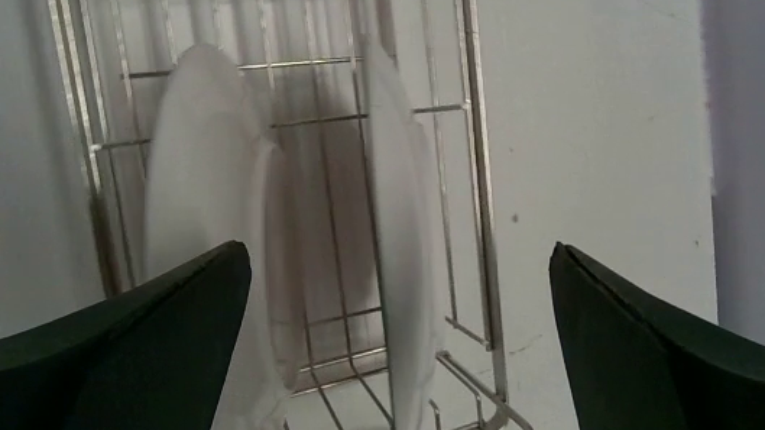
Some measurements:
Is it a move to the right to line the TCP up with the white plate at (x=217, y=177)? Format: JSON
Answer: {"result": false}
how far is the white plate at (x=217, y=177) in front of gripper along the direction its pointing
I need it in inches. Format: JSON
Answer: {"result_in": 1.8}
